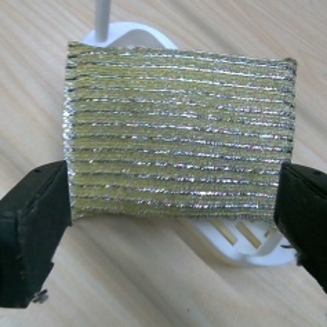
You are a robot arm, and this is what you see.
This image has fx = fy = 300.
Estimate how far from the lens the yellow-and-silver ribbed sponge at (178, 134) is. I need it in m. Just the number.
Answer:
0.149
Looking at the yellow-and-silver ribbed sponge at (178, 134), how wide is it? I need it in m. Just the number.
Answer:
0.117
